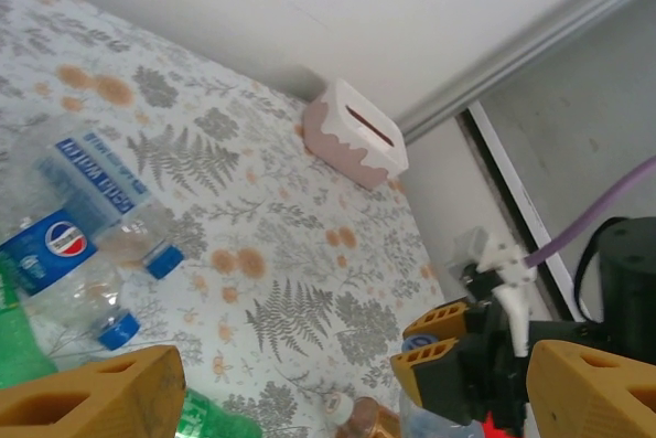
To swap the blue-capped bottle near (71, 285) and the green bottle near (215, 437), which way should someone at the camera slide the green bottle near (215, 437), right or left?
left
If the image is read out row by row starting from the top, is the green bottle near (215, 437) reached before the blue-capped bottle near (71, 285)?
no
To get the green bottle near (215, 437) out of the picture by the longest sideways route, do I slide it left or right?
right
If you faced the camera, which of your ears, right or left, would be nearer to the blue-capped bottle near (71, 285)?
right
